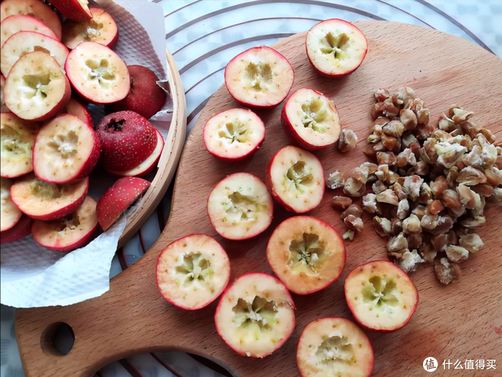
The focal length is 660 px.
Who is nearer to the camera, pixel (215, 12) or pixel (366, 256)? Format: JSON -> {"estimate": "pixel (366, 256)"}
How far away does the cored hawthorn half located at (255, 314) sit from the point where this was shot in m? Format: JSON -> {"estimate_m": 0.217}
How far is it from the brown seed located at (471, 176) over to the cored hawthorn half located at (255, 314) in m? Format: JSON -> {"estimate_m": 0.087}
